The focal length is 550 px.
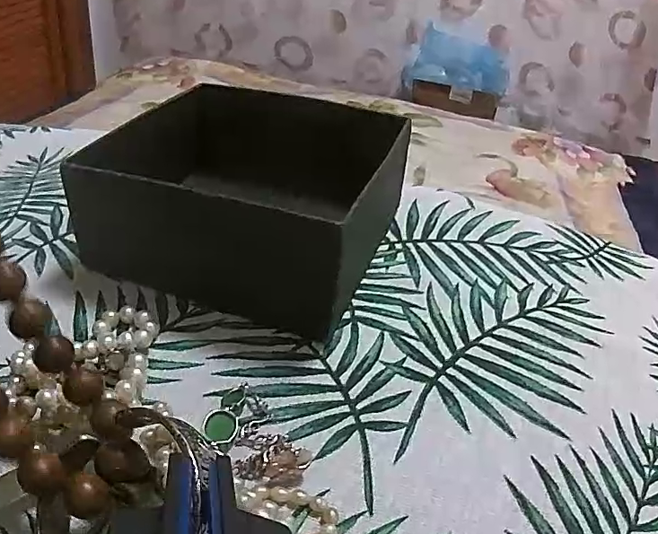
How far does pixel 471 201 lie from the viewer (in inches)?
13.16

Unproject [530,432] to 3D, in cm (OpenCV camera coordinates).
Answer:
(8.0, 6.0, 19.8)

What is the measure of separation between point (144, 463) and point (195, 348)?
76 millimetres

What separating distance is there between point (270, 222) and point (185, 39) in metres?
2.21

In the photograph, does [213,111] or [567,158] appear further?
[567,158]

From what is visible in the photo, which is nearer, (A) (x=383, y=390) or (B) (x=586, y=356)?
(A) (x=383, y=390)

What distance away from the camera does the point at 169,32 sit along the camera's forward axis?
2.11 meters

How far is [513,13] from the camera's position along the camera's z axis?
1.83 meters

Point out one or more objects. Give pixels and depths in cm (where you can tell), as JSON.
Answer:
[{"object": "palm-leaf cloth", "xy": [560, 450], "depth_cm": 19.1}, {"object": "open black box", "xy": [246, 199]}, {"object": "thin silver bangle", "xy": [201, 463]}]

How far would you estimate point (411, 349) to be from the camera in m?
0.23

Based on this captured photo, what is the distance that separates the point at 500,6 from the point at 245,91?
1901mm

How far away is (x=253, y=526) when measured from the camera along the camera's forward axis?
0.09 m

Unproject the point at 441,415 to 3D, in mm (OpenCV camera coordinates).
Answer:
(44, 54, 200)

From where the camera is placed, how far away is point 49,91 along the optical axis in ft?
4.03

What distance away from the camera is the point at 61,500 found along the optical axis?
5.25 inches

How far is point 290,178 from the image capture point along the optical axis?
32.0cm

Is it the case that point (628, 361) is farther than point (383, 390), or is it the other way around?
point (628, 361)

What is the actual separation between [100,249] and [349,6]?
198.5 centimetres
